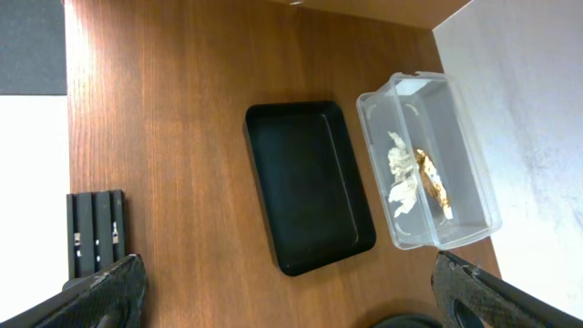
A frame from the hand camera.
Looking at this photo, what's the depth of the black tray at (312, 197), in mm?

523 mm

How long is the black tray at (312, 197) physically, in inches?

11.2 in

